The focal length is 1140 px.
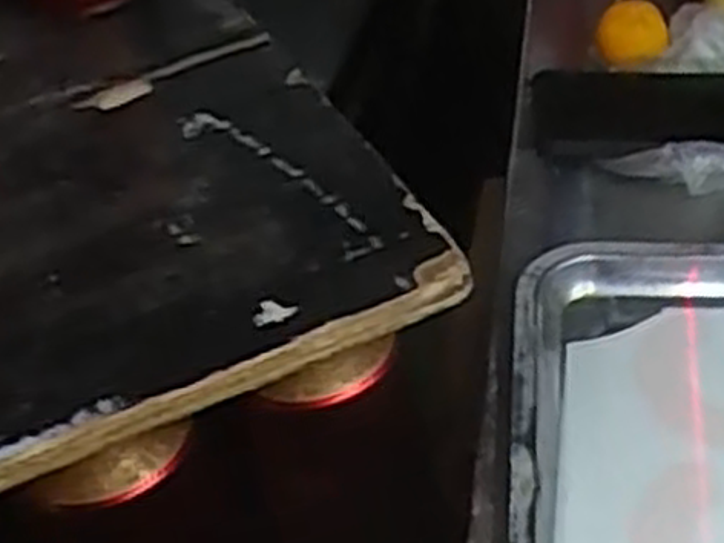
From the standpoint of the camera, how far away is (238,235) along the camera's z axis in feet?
1.60

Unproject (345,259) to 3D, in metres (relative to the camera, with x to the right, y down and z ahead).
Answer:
(-0.006, -0.004, 0.463)

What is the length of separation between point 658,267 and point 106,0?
0.34m

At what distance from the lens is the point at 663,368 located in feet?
1.65

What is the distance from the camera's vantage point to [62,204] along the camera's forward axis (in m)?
0.54

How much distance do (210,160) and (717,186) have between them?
0.26 metres

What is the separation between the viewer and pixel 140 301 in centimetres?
46.9

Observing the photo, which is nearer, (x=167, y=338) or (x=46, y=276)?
(x=167, y=338)

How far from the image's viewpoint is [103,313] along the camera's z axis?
1.536 feet

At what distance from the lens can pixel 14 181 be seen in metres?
0.56

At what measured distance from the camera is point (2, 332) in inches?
18.48

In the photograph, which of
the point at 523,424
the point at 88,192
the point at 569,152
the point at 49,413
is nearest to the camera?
the point at 49,413

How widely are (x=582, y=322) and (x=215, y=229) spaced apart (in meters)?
0.17

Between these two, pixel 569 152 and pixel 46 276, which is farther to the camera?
pixel 569 152

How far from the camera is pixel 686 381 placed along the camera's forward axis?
495 millimetres

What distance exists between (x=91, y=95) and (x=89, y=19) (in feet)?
0.29

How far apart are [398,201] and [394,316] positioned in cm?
7.2

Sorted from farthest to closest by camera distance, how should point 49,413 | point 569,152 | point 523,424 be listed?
point 569,152, point 523,424, point 49,413

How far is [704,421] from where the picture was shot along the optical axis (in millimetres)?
476

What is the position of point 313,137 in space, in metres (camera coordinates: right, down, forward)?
(-0.022, -0.065, 0.563)

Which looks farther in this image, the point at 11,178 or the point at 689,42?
the point at 689,42

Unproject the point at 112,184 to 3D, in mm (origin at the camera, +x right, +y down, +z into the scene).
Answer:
(-114, -39, 549)

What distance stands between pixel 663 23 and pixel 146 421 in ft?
1.41
